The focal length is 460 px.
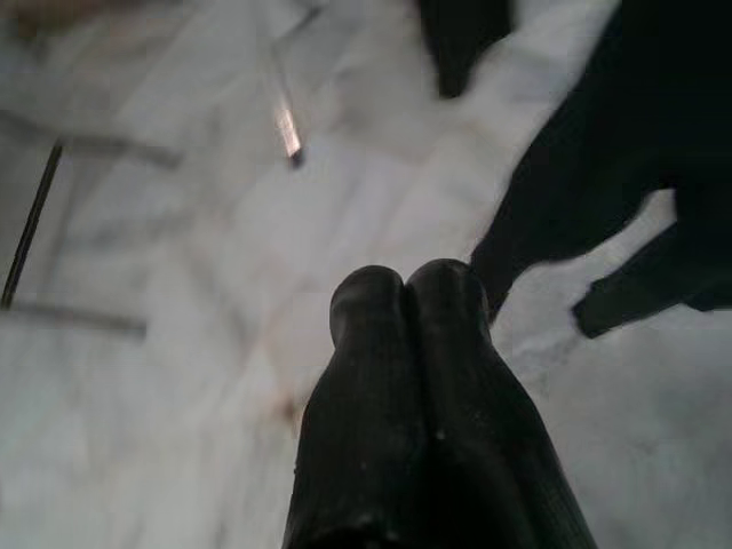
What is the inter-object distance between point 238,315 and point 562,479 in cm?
81.0

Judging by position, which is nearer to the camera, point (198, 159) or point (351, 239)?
point (351, 239)

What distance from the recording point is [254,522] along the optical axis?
70.1 cm

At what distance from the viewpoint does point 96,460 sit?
0.805m

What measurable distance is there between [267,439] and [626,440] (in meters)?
0.530

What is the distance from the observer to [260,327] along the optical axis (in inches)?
32.03

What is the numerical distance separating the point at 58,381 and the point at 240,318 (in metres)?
0.390

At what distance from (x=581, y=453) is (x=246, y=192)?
0.741 m

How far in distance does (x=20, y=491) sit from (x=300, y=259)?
659 millimetres

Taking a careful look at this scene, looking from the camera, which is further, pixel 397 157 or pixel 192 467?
pixel 397 157

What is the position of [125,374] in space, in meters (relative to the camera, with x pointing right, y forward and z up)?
(-0.458, 0.844, -0.180)

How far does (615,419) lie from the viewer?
630 millimetres

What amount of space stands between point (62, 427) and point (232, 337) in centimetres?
36.8

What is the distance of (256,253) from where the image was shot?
34.12 inches

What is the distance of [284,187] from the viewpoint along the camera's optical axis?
35.75 inches

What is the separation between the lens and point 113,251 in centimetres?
94.5

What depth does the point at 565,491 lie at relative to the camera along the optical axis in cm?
6.7

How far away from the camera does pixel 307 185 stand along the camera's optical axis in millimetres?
898

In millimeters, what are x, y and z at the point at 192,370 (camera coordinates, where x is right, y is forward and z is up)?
(-320, 816, -165)

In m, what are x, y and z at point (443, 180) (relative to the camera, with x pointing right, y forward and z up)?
(0.131, 0.839, 0.179)
